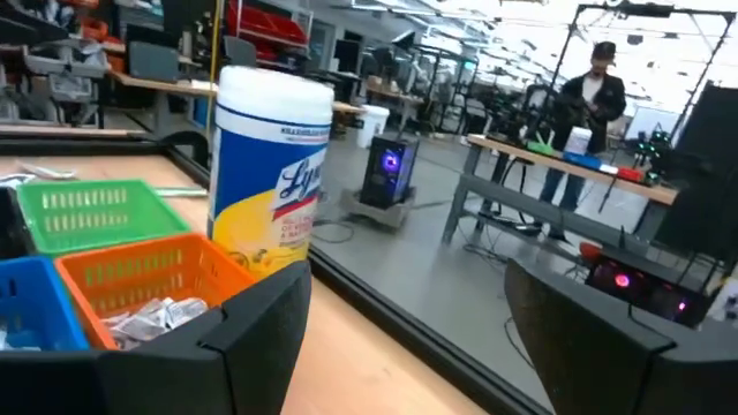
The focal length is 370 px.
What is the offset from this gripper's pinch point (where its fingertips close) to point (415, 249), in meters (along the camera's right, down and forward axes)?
(0.230, 0.198, 1.910)

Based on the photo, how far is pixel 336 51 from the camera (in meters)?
3.817

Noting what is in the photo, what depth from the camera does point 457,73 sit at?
13.037 feet

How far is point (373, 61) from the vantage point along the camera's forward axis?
3.919m

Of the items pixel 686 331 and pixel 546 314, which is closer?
pixel 686 331

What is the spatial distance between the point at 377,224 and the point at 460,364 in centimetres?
193.8

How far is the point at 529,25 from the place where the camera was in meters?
3.732

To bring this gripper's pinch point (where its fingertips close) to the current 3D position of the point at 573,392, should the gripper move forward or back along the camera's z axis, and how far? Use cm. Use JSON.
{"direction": "back", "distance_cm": 3.3}

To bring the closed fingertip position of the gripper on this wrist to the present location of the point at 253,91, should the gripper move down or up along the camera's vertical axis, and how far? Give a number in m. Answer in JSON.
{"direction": "up", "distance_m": 0.108}

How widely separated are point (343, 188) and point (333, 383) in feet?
7.638

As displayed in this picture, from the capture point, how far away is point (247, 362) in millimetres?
66

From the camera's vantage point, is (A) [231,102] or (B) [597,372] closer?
(B) [597,372]

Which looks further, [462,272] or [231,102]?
[462,272]

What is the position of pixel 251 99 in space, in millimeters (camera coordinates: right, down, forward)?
(-91, -84, 285)

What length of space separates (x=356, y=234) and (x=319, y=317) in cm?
173.9

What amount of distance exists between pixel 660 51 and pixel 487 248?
97.69 inches

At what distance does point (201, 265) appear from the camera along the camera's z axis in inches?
12.45

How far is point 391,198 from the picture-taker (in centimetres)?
239.3

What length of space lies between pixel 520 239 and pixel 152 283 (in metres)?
2.417

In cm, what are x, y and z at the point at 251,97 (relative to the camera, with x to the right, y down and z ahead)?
(-9.1, -8.6, 28.5)

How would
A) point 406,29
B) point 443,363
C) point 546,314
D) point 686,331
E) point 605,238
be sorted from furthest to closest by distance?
point 406,29 → point 605,238 → point 443,363 → point 546,314 → point 686,331

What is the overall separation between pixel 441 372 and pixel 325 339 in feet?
0.303

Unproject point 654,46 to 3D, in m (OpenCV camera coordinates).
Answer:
(2.370, -1.361, 3.094)

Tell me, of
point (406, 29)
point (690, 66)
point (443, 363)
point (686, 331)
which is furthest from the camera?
point (406, 29)

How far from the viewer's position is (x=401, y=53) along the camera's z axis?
3.958 meters

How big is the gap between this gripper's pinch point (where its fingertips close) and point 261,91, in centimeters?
22.6

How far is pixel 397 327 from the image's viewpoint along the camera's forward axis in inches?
12.43
